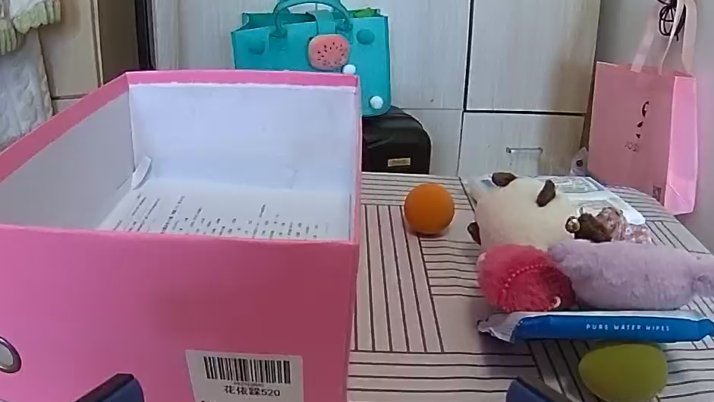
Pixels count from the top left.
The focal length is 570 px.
Suppose the blue wipes pack leans over sideways onto the orange ball. Which side of the blue wipes pack should be propped, right or left, camera's view?
left
When the orange ball is pulled away from the blue wipes pack, which side of the orange ball goes first, right or left?
left
If a robot cleared objects in order of distance from the camera, nearest first, would the green egg-shaped sponge be cleared before the orange ball?
yes
